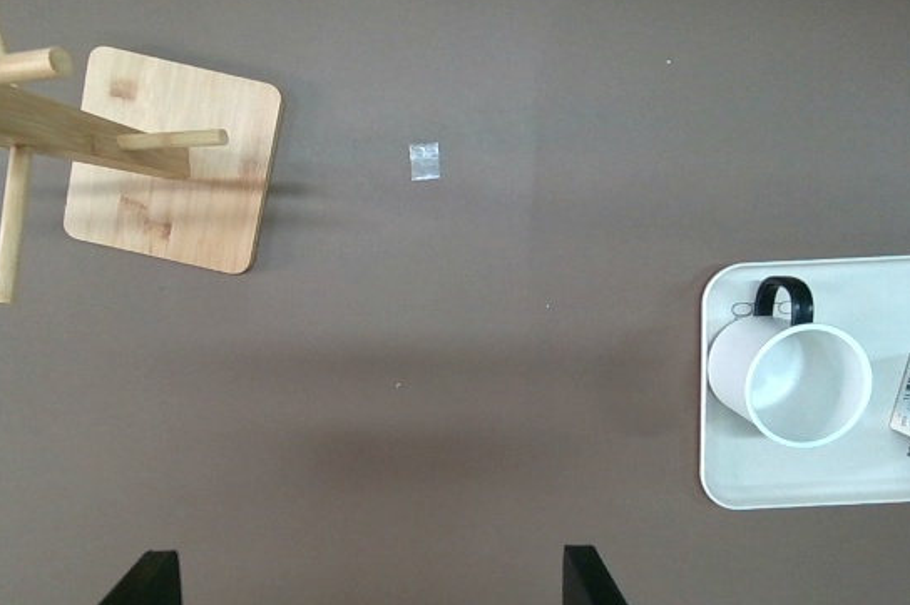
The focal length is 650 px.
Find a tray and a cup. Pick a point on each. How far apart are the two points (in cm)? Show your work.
Tray: pixel (885, 301), depth ≈ 55.2 cm
Cup: pixel (797, 376), depth ≈ 56.3 cm
Offset across the image ≈ 9.7 cm
Depth offset = 56.3 - 55.2 = 1.1 cm
Straight-line distance = sqrt(offset across the image^2 + depth offset^2) = sqrt(9.7^2 + 1.1^2) = 9.8 cm
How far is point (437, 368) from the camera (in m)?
0.56
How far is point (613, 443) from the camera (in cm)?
57.0
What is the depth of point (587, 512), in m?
0.58
